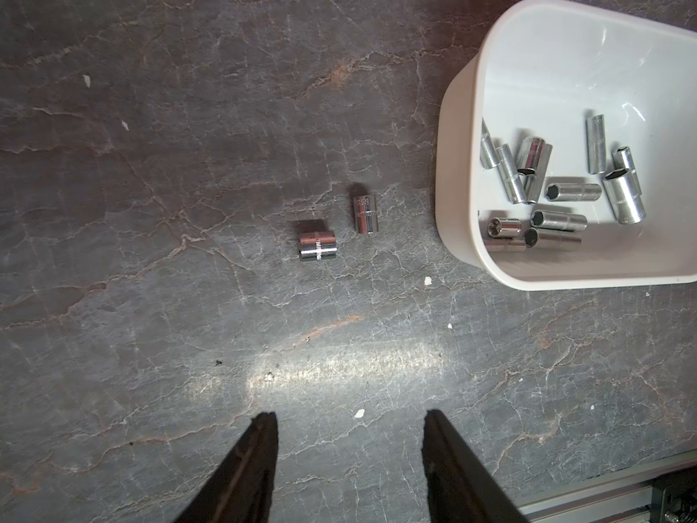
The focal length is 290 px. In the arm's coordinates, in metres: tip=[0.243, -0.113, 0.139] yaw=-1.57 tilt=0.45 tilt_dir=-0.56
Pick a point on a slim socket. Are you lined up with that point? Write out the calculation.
Slim socket: pixel (559, 191)
Spot straight below the gripper: (305, 314)
Gap right in the picture ≈ 0.218 m
Gap up in the picture ≈ 0.091 m
Picture right, in the arm's axes = (cos(yaw), sin(yaw)) = (cos(-1.57), sin(-1.57)) = (0.001, -1.000)
Picture up, in the arm's axes = (-sin(yaw), cos(yaw)) = (1.000, 0.001)
Move = gap right · picture right + gap up · picture up = 0.218 · (0.001, -1.000) + 0.091 · (1.000, 0.001) = (0.091, -0.218) m
Target = tip + move = (0.243, -0.113) + (0.091, -0.218) = (0.334, -0.331) m
Distance to move = √(0.091² + (-0.218)²) = 0.236 m
Lined up (within 0.02 m)? 0.236 ≥ 0.02, so no
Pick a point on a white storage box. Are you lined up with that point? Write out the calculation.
White storage box: pixel (568, 59)
Spot straight below the gripper: (305, 314)
Gap right in the picture ≈ 0.198 m
Gap up in the picture ≈ 0.181 m
Picture right, in the arm's axes = (cos(yaw), sin(yaw)) = (cos(-1.57), sin(-1.57)) = (0.001, -1.000)
Picture up, in the arm's axes = (-sin(yaw), cos(yaw)) = (1.000, 0.001)
Move = gap right · picture right + gap up · picture up = 0.198 · (0.001, -1.000) + 0.181 · (1.000, 0.001) = (0.181, -0.198) m
Target = tip + move = (0.243, -0.113) + (0.181, -0.198) = (0.424, -0.311) m
Distance to move = √(0.181² + (-0.198)²) = 0.268 m
Lined up (within 0.02 m)? 0.268 ≥ 0.02, so no
